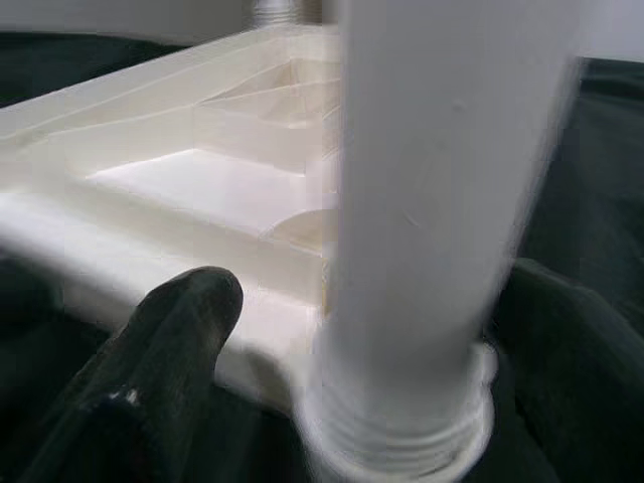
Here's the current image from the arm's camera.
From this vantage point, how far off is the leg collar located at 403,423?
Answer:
3.2 inches
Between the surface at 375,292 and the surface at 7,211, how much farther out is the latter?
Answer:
3.5 inches
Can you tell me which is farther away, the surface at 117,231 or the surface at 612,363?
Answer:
the surface at 117,231
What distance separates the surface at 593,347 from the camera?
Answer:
2.5 inches
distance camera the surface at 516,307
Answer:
3.0 inches
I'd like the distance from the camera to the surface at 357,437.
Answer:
3.2 inches
